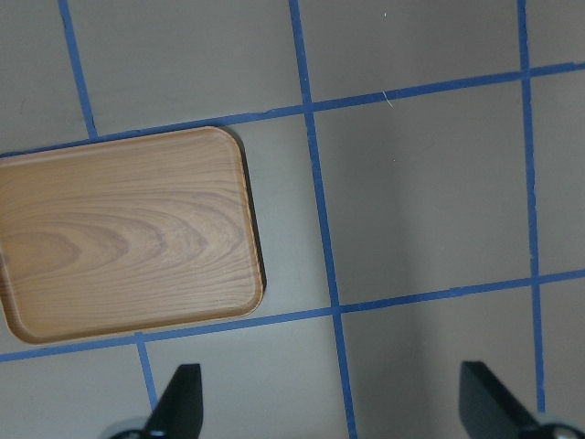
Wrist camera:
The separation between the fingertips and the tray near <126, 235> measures 0.395 meters.
